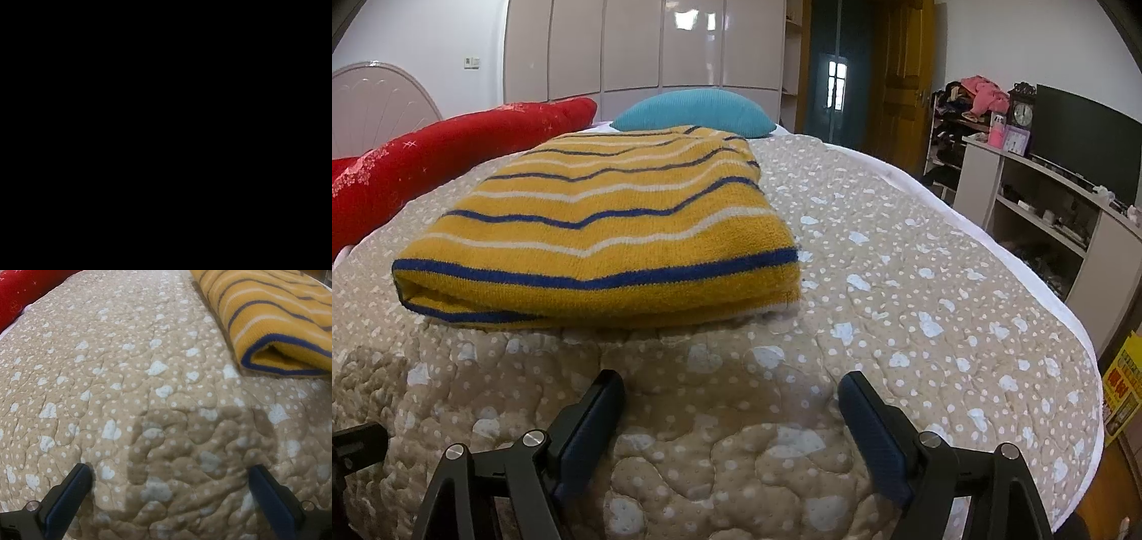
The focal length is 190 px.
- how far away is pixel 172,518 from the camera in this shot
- approx. 8.8 cm
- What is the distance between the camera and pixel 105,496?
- approx. 9.5 cm
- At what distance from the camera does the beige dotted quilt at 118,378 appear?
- approx. 14.6 cm
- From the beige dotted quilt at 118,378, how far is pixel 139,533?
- approx. 11.4 cm
